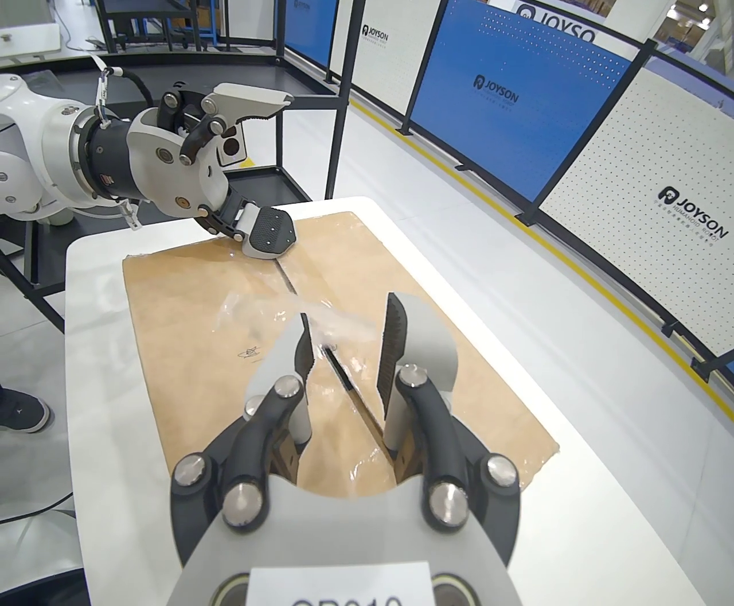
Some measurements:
Distance of pixel (612, 515) from the lens?

Around 33.9 cm

Quick one: how much further out is pixel (355, 111) than pixel (576, 586)?

Around 233.7 cm

How far does the camera sit from pixel (652, 151)?

Around 139.2 cm

Compare the depth of pixel (558, 481) and pixel (406, 351). Which is farther?

Pixel (558, 481)

I want to know how far pixel (508, 426) is from the camera.

Around 20.8 cm

what is distance between pixel (558, 481) and pixel (612, 515)

Around 8.7 cm

Roughly how far is pixel (406, 351) from pixel (355, 111) in the actual scene?

Around 316.8 cm

